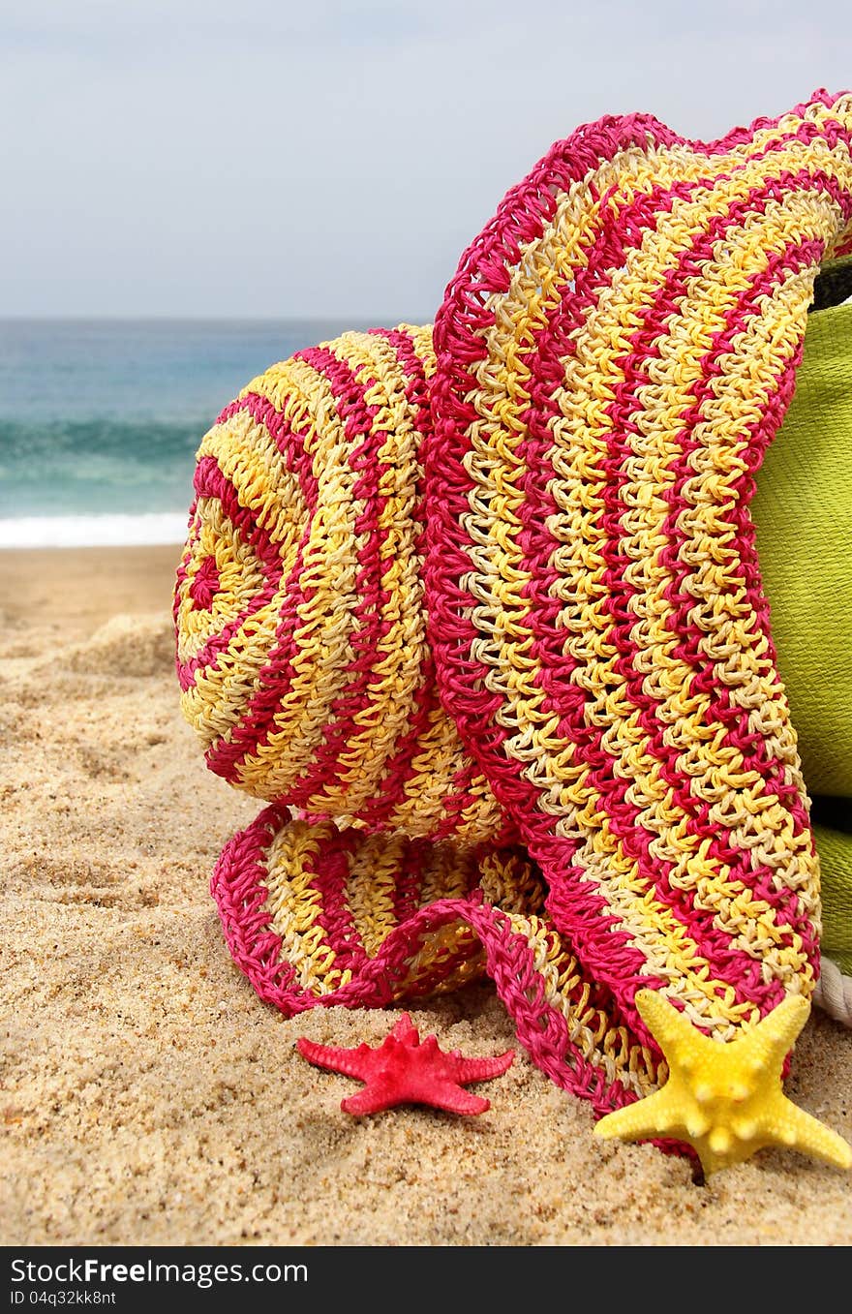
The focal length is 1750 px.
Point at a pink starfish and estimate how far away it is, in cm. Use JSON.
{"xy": [407, 1071], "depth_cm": 58.9}
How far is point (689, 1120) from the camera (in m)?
0.546
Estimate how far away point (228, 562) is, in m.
0.665
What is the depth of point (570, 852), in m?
0.605
